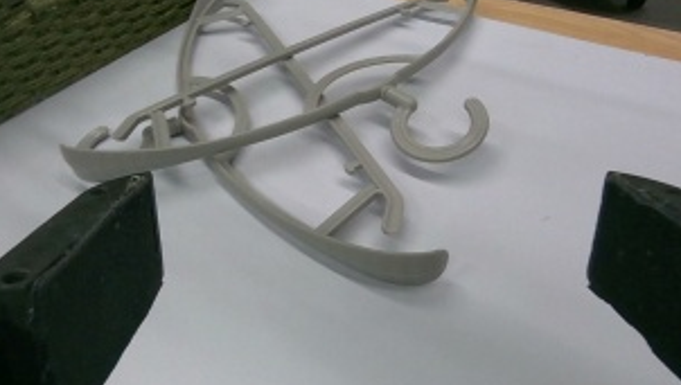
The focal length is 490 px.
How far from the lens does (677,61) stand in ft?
1.288

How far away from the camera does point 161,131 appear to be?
0.343 metres

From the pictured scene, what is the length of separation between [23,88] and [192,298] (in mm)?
265

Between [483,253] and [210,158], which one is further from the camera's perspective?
[210,158]

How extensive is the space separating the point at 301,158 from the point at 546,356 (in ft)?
0.633

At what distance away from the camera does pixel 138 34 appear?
18.30 inches

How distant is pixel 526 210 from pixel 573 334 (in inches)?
3.16

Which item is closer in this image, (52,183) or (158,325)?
(158,325)

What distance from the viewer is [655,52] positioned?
1.379 feet

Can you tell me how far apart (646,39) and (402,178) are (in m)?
0.292

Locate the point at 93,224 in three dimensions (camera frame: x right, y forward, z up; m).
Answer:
(-0.037, 0.074, -0.005)

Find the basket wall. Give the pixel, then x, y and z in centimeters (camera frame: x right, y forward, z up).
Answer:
(23, 16), at (-25.4, 37.7, 14.1)

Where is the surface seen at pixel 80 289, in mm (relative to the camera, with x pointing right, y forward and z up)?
(-37, 69, -14)

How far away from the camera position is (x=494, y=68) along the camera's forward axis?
40.5 cm

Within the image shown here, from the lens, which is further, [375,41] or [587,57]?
[375,41]

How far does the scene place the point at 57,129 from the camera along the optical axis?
0.386 metres

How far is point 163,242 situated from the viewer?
0.299 metres

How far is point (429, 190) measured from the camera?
1.034 ft
